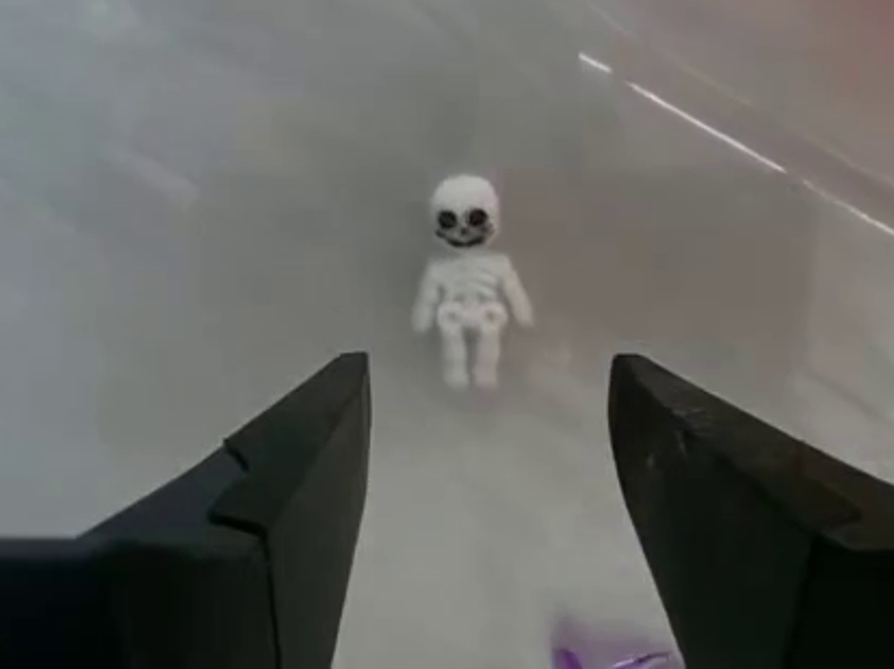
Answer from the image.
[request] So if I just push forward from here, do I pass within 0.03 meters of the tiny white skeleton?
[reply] yes
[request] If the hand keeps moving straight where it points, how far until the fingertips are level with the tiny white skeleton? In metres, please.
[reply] about 0.022 meters
